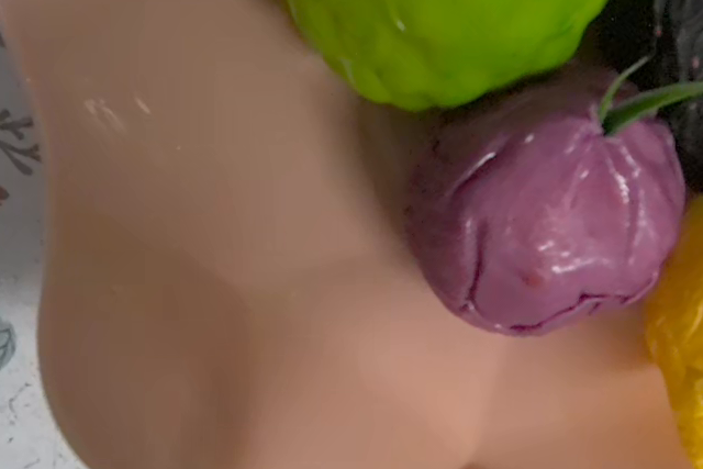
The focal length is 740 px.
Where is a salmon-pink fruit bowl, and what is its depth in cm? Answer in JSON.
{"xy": [267, 381], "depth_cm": 16.0}
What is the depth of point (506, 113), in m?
0.15
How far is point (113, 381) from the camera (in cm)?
13.1
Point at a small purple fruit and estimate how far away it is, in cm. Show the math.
Location: (545, 185)
Endpoints: (421, 160), (679, 226)
Size in the image = √((679 − 421)² + (226 − 160)²) = 266 px
Real size ≈ 5.3 cm
Distance = focal length × real size ÷ size in the image = 740 × 5.3 ÷ 266 = 14.7 cm
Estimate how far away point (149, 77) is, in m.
0.15
